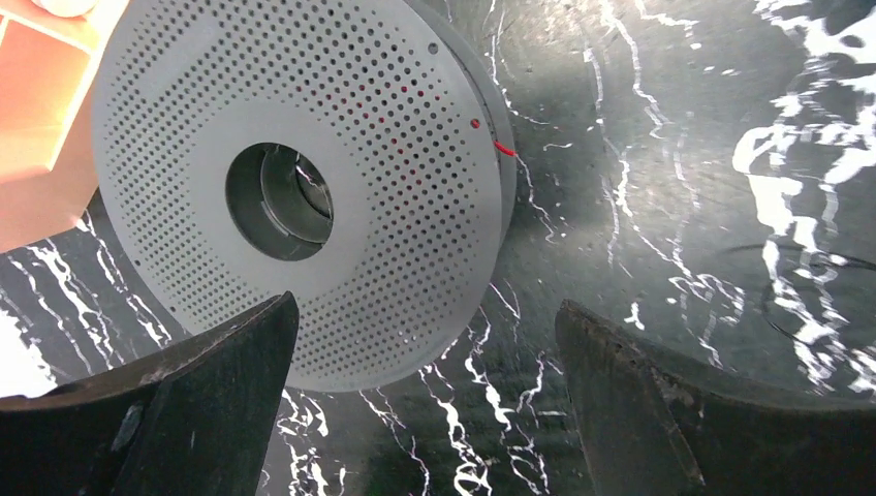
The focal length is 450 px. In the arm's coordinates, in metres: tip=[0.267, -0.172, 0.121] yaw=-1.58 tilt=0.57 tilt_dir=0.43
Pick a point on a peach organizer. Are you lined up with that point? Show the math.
Peach organizer: at (53, 45)
Where the gripper would land: (449, 262)
Error right in the picture ~ -0.214 m
Error up in the picture ~ 0.086 m
Picture right, in the arm's axes = (cos(yaw), sin(yaw)) = (cos(-1.58), sin(-1.58)) = (-0.009, -1.000)
Picture up, in the arm's axes = (-sin(yaw), cos(yaw)) = (1.000, -0.009)
Move = error right * picture right + error up * picture up = -0.214 * (-0.009, -1.000) + 0.086 * (1.000, -0.009) = (0.088, 0.213) m
Target = tip + move = (0.267, -0.172) + (0.088, 0.213) = (0.355, 0.041) m
Length of the move = sqrt(0.088**2 + 0.213**2) = 0.230 m
Lined up (within 0.02 m)? 0.230 >= 0.02, so no
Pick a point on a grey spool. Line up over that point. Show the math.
Grey spool: at (247, 88)
Where the gripper would land: (449, 262)
Error right in the picture ~ -0.085 m
Error up in the picture ~ 0.067 m
Picture right, in the arm's axes = (cos(yaw), sin(yaw)) = (cos(-1.58), sin(-1.58)) = (-0.009, -1.000)
Picture up, in the arm's axes = (-sin(yaw), cos(yaw)) = (1.000, -0.009)
Move = error right * picture right + error up * picture up = -0.085 * (-0.009, -1.000) + 0.067 * (1.000, -0.009) = (0.068, 0.084) m
Target = tip + move = (0.267, -0.172) + (0.068, 0.084) = (0.335, -0.088) m
Length of the move = sqrt(0.068**2 + 0.084**2) = 0.108 m
Lined up already (within 0.02 m)? 0.108 >= 0.02, so no
